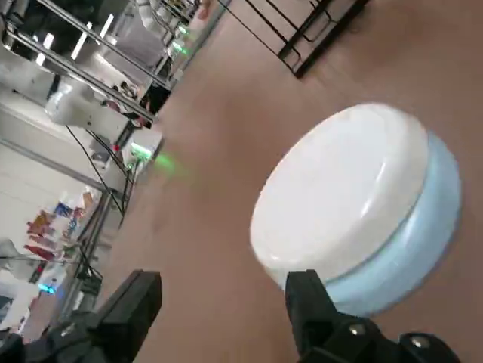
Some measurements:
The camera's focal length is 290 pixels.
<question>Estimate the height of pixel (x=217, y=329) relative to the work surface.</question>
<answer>0 millimetres</answer>
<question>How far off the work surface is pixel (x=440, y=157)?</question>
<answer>18 millimetres</answer>
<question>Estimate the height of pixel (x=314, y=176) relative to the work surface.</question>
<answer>32 millimetres</answer>
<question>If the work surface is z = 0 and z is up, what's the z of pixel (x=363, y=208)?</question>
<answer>34 millimetres</answer>
